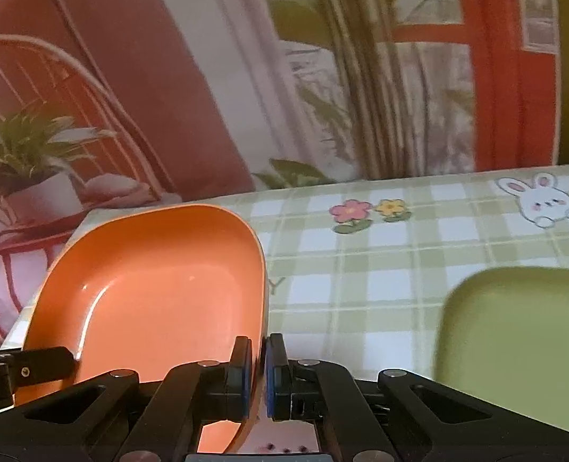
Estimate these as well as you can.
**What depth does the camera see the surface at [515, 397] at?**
0.215 m

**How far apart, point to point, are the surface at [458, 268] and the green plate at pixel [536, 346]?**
0.101 m

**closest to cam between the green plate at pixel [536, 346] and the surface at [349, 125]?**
The green plate at pixel [536, 346]

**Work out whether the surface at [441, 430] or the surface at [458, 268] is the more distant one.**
The surface at [458, 268]

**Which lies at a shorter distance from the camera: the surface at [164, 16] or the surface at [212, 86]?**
The surface at [164, 16]

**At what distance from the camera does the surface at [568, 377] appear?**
0.210 m

